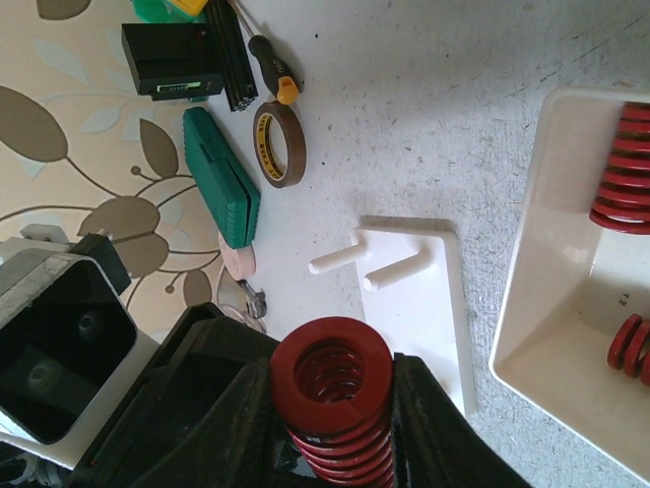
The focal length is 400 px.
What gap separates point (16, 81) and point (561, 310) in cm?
77.7

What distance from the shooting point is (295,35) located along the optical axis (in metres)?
0.397

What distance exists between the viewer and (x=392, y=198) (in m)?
0.341

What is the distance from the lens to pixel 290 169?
17.63 inches

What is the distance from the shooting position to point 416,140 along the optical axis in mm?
300

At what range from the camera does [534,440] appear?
0.281 meters

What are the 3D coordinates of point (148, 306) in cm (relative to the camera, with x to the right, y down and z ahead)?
(-33.2, 12.3, 75.3)

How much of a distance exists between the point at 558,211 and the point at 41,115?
2.439 ft

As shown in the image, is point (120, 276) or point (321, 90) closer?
point (120, 276)

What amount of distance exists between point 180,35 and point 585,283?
0.560 metres

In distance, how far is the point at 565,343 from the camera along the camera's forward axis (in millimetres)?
219

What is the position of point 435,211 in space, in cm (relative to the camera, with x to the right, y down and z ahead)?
(8.7, -2.3, 30.4)

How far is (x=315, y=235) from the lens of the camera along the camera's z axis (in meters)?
0.477

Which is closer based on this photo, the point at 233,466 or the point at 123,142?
the point at 233,466

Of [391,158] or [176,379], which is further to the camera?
[391,158]

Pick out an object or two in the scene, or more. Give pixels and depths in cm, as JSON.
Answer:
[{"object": "green case", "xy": [220, 178], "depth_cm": 58.8}]

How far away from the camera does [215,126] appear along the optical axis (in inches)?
25.64

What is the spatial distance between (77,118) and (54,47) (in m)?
0.111
